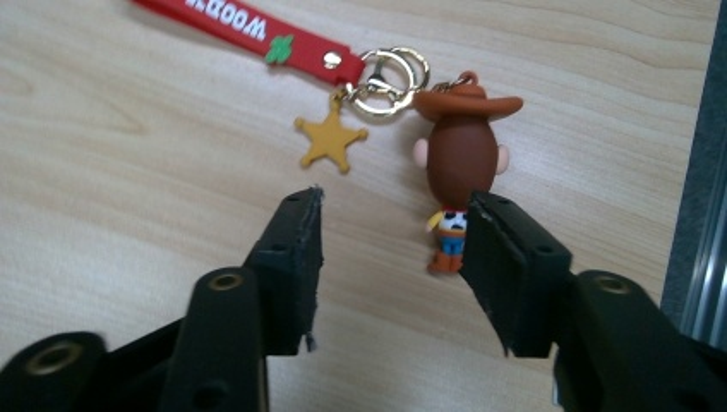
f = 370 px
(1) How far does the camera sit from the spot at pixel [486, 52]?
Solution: 16.5 centimeters.
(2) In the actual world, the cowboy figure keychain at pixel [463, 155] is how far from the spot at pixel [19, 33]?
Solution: 19.0 centimeters.
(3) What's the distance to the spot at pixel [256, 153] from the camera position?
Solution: 15.4 centimeters.
